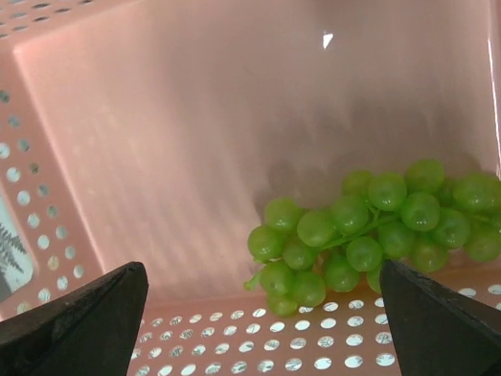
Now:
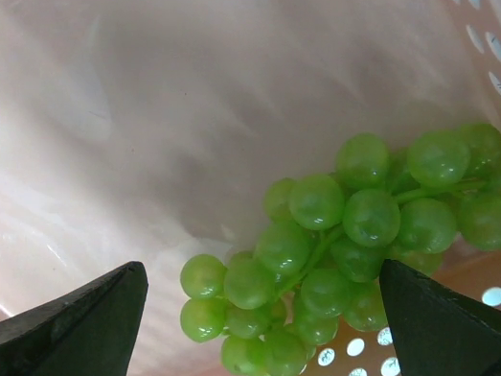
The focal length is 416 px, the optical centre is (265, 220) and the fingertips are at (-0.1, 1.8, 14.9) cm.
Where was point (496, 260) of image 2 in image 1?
[478, 274]
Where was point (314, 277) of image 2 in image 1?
[360, 241]
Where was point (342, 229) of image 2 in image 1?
[397, 214]
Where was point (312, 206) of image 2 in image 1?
[386, 191]
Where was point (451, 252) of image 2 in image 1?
[451, 260]
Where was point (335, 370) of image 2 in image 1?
[338, 314]
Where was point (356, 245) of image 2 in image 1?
[403, 227]
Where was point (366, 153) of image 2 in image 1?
[432, 172]
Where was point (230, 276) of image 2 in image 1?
[308, 216]
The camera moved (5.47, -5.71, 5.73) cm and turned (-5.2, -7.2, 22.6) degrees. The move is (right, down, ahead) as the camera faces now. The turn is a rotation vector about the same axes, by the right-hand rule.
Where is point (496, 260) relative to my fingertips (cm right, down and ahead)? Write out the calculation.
Same point in image 1: (478, 274)
Lens distortion: small
Without the rotation = (478, 274) rotated by (5.2, 7.2, -22.6) degrees = (545, 136)
Disparity in y = 136 - 260 = -124 px
Pixels from centre = 136 - 220 = -84 px
Depth = (focal length · move down - pixels from centre · move ahead) / disparity = (416 · (-5.71) - (-84) · 5.73) / (-124) = (-2375.36 - (-481.32)) / (-124) = -1894.04 / (-124) = 15.3 cm
Right of the camera = (x - centre x) · depth / focal length = (496 - 265) · 15.3 / 416 = 8.5 cm
Down from the camera = (y - centre y) · depth / focal length = (260 - 220) · 15.3 / 416 = 1.5 cm
Offset = (right, down, depth) - fingertips = (8.5, 1.5, 15.3) - (-0.1, 1.8, 14.9) = (8.6, -0.3, 0.4) cm
If I closed now, would that point be between the fingertips? no
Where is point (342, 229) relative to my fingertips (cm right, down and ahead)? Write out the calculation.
Same point in image 1: (397, 214)
Lens distortion: small
Without the rotation = (397, 214) rotated by (5.2, 7.2, -22.6) degrees = (437, 112)
Disparity in y = 112 - 229 = -117 px
Pixels from centre = 112 - 220 = -108 px
Depth = (focal length · move down - pixels from centre · move ahead) / disparity = (416 · (-5.71) - (-108) · 5.73) / (-117) = (-2375.36 - (-618.84)) / (-117) = -1756.52 / (-117) = 15.0 cm
Right of the camera = (x - centre x) · depth / focal length = (342 - 265) · 15.0 / 416 = 2.8 cm
Down from the camera = (y - centre y) · depth / focal length = (229 - 220) · 15.0 / 416 = 0.3 cm
Offset = (right, down, depth) - fingertips = (2.8, 0.3, 15.0) - (-0.1, 1.8, 14.9) = (2.9, -1.5, 0.1) cm
If I closed now, would that point be between the fingertips? maybe
